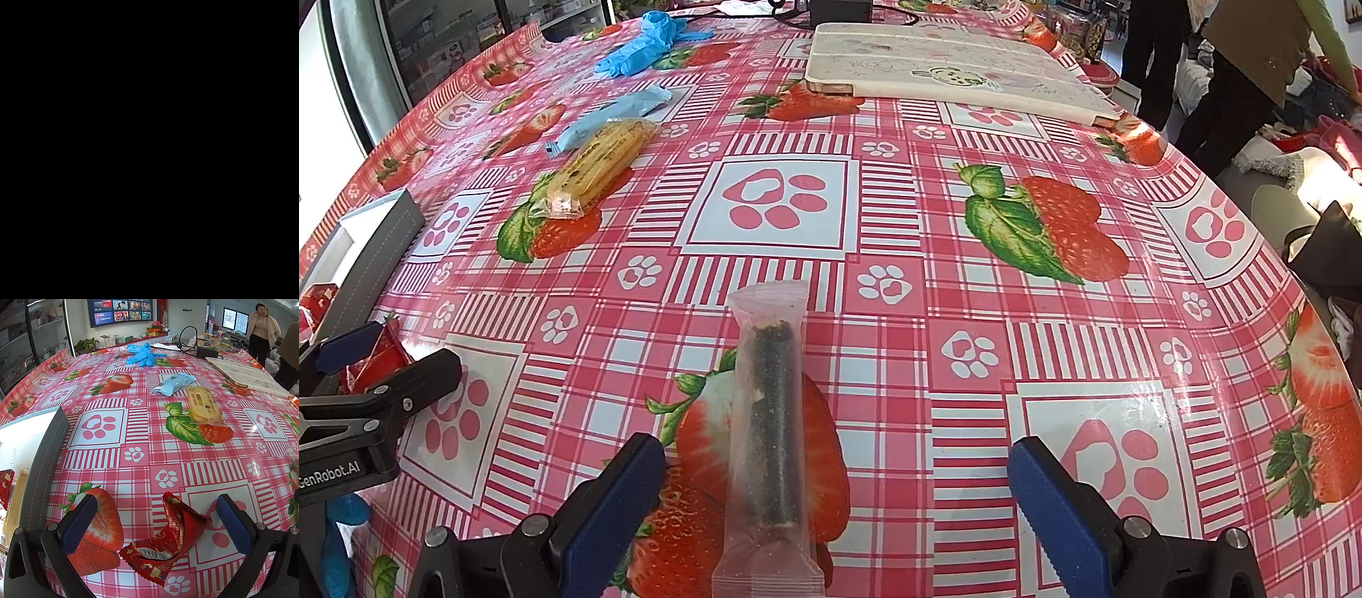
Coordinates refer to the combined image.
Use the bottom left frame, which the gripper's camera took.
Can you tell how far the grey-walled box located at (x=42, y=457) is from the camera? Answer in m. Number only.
0.112
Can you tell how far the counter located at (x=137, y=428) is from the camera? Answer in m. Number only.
0.164
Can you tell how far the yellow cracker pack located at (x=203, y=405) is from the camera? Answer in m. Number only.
0.168
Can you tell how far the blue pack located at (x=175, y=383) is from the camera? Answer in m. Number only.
0.207
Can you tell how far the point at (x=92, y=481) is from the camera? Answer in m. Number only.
0.124
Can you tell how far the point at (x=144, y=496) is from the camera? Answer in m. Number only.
0.114
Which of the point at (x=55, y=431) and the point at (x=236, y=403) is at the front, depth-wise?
point at (x=55, y=431)
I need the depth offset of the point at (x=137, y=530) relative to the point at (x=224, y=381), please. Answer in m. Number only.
-0.159
